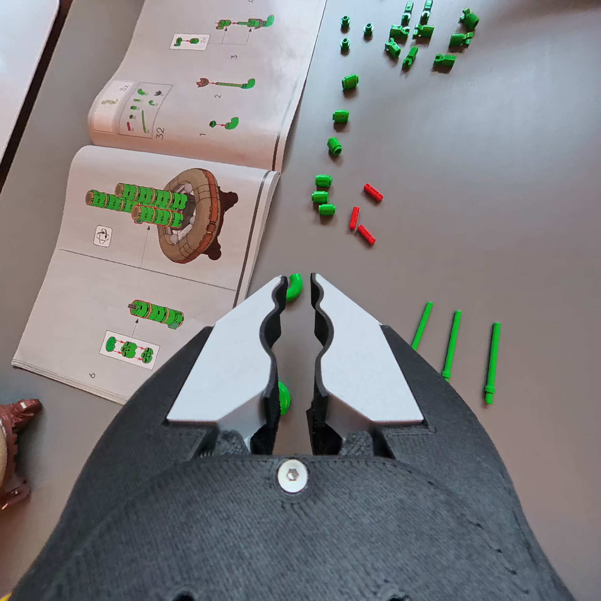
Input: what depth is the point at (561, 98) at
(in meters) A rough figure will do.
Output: 0.17 m
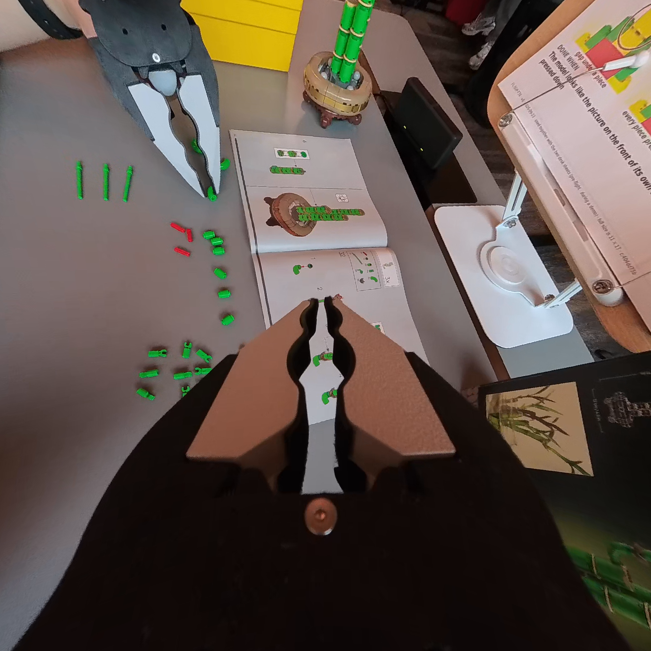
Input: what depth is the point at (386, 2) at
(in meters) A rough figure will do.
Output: 2.22 m
